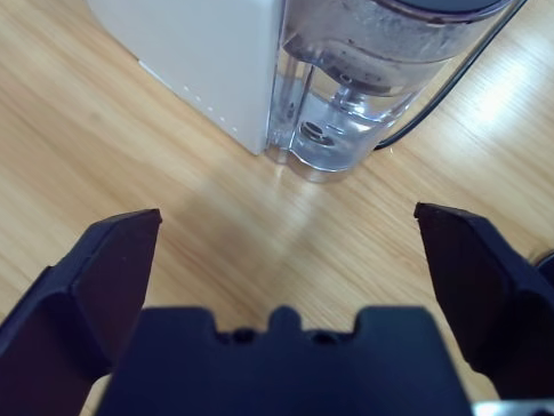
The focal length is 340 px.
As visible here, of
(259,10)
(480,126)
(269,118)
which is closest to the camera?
(259,10)

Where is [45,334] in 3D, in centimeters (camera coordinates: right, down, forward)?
(-4.7, 2.6, 6.8)

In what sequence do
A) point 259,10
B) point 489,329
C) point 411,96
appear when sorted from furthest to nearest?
1. point 411,96
2. point 259,10
3. point 489,329

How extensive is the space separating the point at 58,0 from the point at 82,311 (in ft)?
1.070

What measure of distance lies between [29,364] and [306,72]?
150mm

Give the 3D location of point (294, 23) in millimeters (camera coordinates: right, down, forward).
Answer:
(7, -75, 142)

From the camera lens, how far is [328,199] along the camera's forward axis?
268 mm

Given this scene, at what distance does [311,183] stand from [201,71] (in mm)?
112

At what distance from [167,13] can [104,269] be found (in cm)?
16.2

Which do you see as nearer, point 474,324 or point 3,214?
point 474,324

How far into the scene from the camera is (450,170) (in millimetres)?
285

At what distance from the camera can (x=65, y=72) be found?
27.6cm

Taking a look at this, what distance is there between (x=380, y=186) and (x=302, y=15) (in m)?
0.168

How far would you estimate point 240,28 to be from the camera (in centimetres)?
15.6

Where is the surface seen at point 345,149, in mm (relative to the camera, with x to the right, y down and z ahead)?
(44, -37, 219)

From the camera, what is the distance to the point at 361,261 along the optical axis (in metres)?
0.257

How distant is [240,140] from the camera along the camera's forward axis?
0.865 ft

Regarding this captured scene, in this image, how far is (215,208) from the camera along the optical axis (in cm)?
25.7

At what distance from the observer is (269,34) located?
0.493ft

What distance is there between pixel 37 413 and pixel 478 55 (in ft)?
1.270

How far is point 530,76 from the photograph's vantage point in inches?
12.61

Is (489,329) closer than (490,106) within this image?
Yes
